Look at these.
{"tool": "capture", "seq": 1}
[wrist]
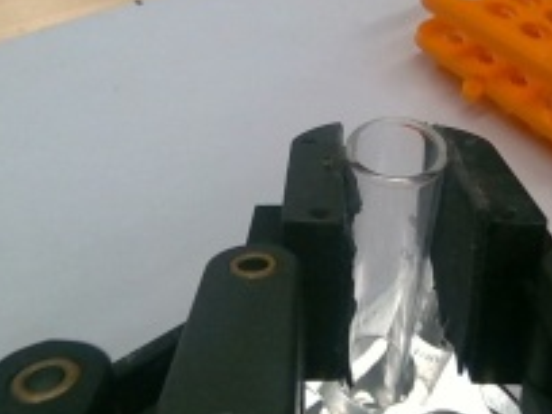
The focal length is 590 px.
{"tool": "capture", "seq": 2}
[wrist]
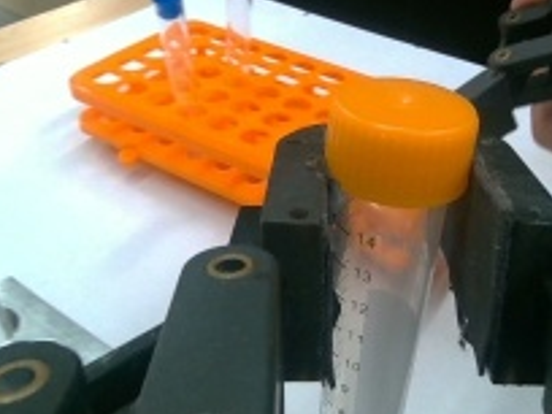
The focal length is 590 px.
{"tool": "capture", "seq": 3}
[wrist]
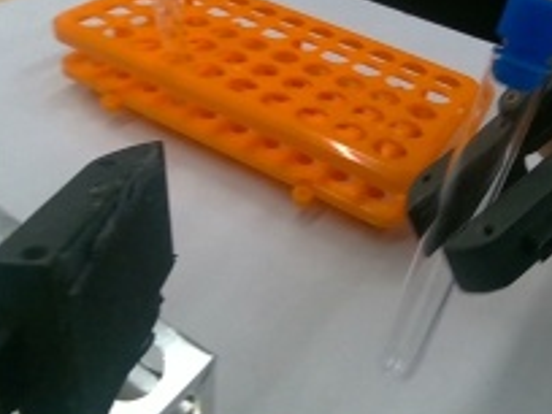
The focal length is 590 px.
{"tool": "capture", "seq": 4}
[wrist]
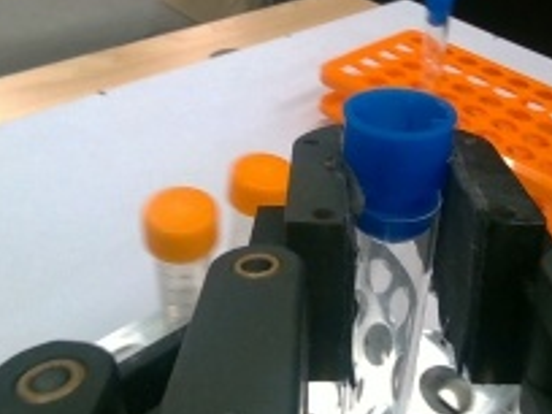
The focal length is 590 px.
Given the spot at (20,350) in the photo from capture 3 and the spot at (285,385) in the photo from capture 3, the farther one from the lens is the spot at (285,385) in the photo from capture 3.
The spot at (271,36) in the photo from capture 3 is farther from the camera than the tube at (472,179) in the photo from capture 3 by 9in.
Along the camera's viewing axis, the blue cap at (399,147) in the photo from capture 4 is 4in out.
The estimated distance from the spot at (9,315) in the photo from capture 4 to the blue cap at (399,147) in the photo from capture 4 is 10in.
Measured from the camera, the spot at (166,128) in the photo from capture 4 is 17in away.
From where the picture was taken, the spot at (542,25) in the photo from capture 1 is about 11in away.
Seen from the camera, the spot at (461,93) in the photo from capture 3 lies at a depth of 13in.
